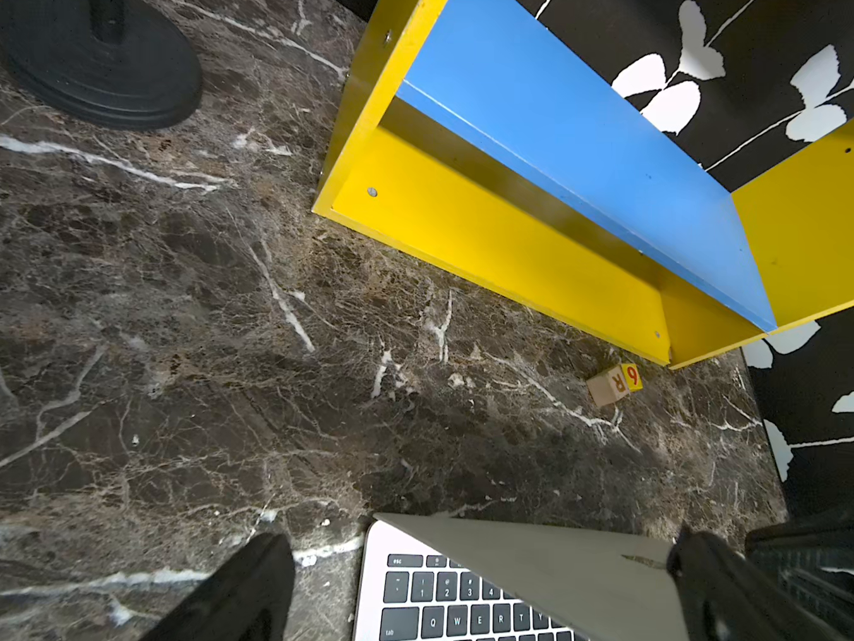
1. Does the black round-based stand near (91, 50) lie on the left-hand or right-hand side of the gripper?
left
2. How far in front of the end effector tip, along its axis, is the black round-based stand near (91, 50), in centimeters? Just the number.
25.4
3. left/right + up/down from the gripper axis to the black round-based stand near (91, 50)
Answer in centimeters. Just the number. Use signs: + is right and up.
(-25.3, 10.4)
